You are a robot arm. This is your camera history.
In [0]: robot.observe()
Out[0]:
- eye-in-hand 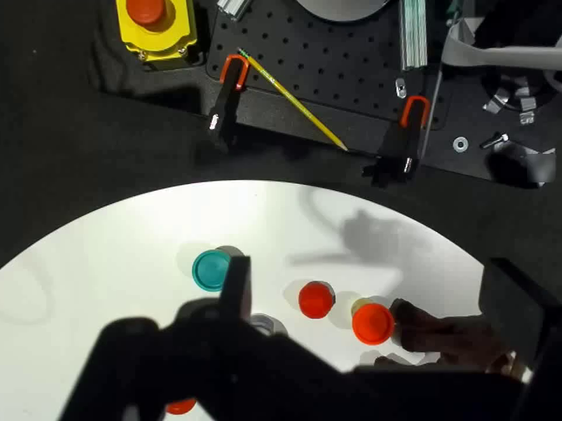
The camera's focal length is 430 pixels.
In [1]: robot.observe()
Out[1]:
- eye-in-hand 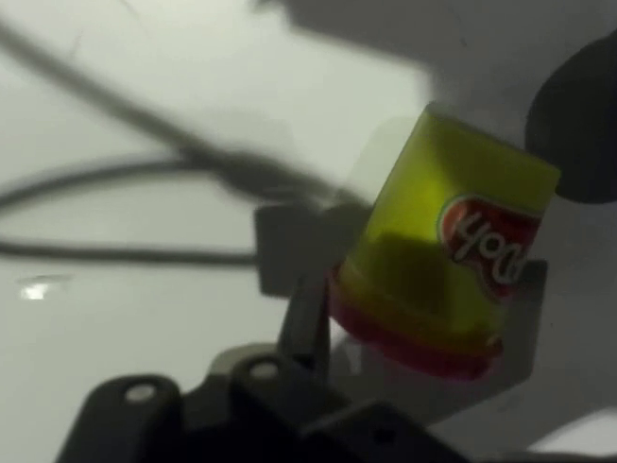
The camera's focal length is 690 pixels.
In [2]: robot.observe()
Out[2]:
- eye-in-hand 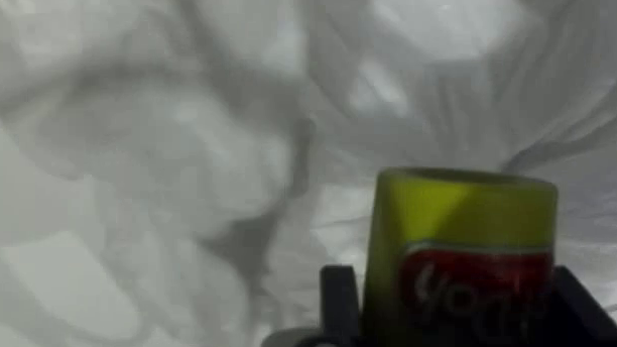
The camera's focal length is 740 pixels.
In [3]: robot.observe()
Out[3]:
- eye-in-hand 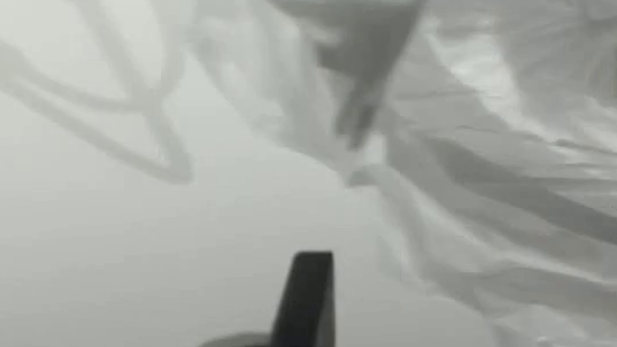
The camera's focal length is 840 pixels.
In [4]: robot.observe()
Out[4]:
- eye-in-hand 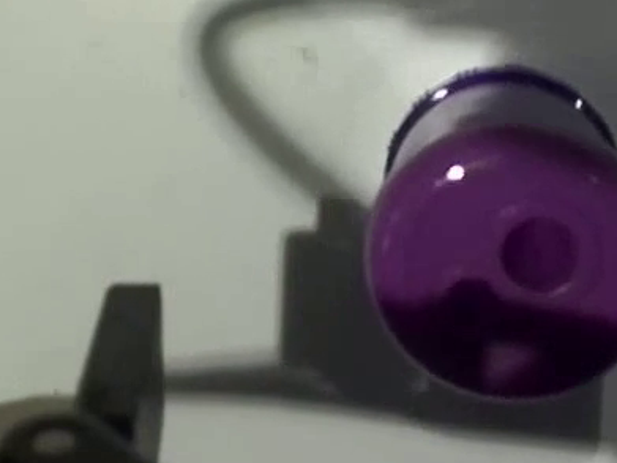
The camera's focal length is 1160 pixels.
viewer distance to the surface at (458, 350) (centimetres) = 18.3
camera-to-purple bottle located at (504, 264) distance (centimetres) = 17.7
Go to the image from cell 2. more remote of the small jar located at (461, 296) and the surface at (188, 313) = surface at (188, 313)
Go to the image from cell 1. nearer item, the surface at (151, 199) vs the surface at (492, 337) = surface at (492, 337)
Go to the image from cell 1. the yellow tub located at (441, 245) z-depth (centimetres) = 15.8
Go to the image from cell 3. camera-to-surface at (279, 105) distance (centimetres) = 33.0
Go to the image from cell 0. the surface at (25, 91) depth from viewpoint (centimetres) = 134.5
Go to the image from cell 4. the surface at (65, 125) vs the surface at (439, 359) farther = surface at (65, 125)
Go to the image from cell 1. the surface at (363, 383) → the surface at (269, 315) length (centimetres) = 4.0
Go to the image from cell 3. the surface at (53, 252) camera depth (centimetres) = 40.9
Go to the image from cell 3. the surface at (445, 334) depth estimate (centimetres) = 44.5
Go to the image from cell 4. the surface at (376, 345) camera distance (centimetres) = 25.0
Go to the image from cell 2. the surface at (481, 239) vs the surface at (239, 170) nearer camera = surface at (481, 239)
